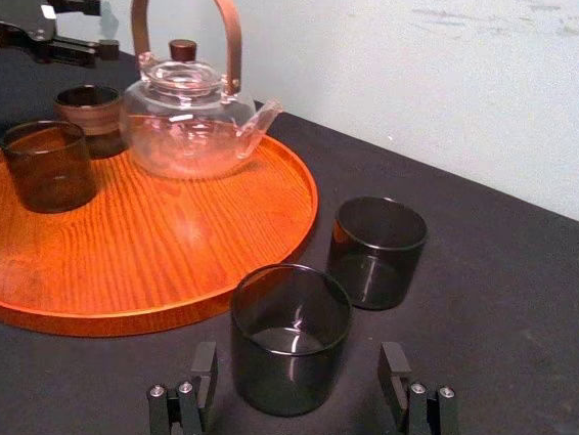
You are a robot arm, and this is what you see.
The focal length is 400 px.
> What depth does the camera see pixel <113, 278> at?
290 mm
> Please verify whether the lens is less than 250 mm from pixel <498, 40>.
No
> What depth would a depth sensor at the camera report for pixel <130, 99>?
400 mm
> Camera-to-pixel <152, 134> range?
386 mm
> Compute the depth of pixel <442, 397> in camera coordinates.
147 mm
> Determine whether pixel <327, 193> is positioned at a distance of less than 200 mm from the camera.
No
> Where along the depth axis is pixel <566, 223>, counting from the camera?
411 mm
